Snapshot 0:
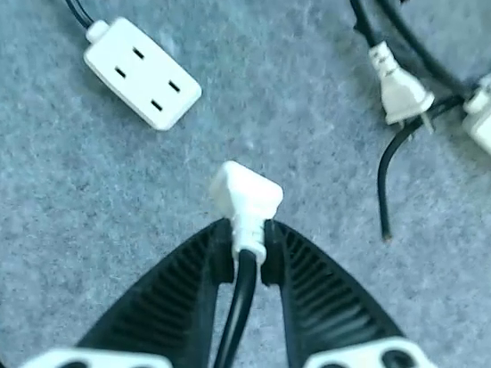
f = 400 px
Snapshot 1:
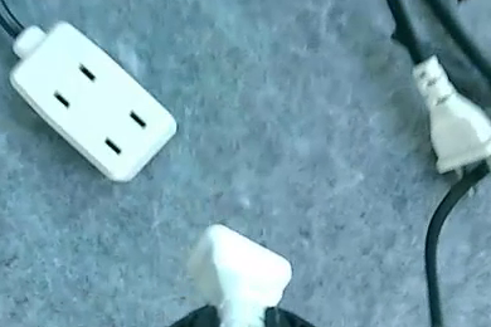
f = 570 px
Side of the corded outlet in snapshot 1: left.
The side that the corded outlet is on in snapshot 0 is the left.
